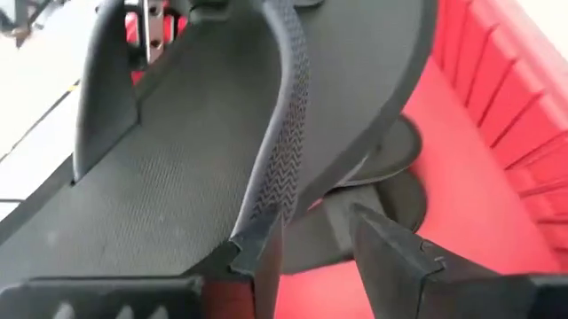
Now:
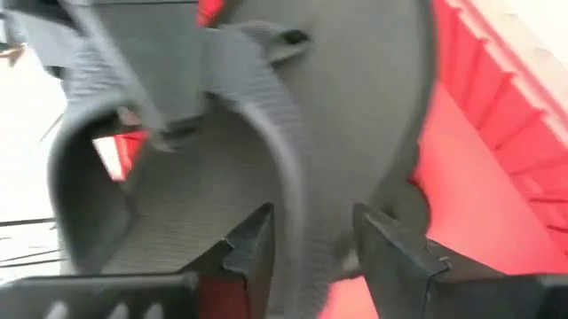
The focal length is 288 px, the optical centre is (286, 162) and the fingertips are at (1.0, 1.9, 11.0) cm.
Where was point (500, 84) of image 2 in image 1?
[503, 74]
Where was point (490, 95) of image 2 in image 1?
[492, 86]
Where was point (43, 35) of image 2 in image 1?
out of view
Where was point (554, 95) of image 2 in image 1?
[551, 77]
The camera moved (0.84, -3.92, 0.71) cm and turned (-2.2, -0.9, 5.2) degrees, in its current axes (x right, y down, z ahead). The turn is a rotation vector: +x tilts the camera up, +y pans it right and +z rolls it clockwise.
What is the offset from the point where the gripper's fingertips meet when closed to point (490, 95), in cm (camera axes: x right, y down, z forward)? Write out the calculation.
Match in image 1: (492, 86)
Lens distortion: small
With the camera's turn undone = (492, 86) rotated by (2.2, 0.9, -5.2) degrees = (493, 54)
Disparity in y = 54 - 95 = -41 px
Pixels from centre = 54 - 162 = -108 px
Depth = (focal length · move down - pixels from centre · move ahead) / disparity = (288 · (-3.92) - (-108) · 0.71) / (-41) = (-1128.96 - (-76.68)) / (-41) = -1052.28 / (-41) = 25.7 cm
Right of the camera ≈ 18.5 cm
Down from the camera ≈ -6.1 cm
Offset = (right, down, depth) - fingertips = (18.5, -6.1, 25.7) - (1.0, 1.9, 11.0) = (17.5, -8.0, 14.7) cm
Between the fingers? no
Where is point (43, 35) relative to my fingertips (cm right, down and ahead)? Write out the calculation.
Match in image 1: out of view, so can't triangulate
Depth ≈ 10.1 cm
Right of the camera = (x - centre x) · depth / focal length = (43 - 286) · 10.1 / 288 = -8.5 cm
Down from the camera = (y - centre y) · depth / focal length = (35 - 162) · 10.1 / 288 = -4.5 cm
Offset = (right, down, depth) - fingertips = (-8.5, -4.5, 10.1) - (1.0, 1.9, 11.0) = (-9.5, -6.4, -0.9) cm
Between the fingers? no
